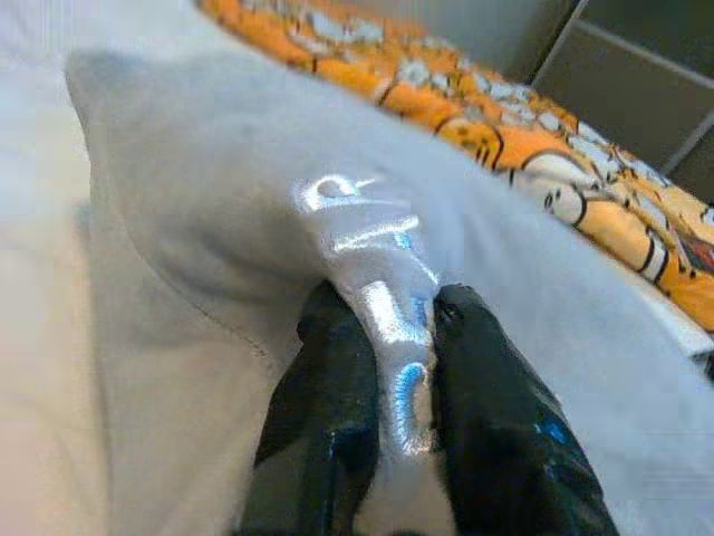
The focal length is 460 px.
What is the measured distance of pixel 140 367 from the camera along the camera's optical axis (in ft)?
0.49

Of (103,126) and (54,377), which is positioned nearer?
(103,126)

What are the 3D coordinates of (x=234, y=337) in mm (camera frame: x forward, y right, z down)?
(122, -34, 17)

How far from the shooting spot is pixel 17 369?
9.12 inches

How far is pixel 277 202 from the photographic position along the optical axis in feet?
0.31

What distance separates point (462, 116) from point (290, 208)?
66.3cm

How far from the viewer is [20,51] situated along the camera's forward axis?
468 millimetres

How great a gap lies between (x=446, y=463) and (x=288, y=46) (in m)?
0.81

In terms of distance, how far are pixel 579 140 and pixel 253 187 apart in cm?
98.4

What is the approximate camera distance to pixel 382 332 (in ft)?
0.23

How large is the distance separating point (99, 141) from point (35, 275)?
12.7 cm

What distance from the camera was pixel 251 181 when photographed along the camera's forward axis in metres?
0.11

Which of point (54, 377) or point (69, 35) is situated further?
point (69, 35)

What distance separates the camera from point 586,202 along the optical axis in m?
0.63

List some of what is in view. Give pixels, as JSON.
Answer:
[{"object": "orange blanket", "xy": [536, 146]}]

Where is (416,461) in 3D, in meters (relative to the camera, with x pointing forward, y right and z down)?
(0.065, 0.008, 0.026)

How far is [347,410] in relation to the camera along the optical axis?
2.40 inches

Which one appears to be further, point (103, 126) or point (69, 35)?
point (69, 35)
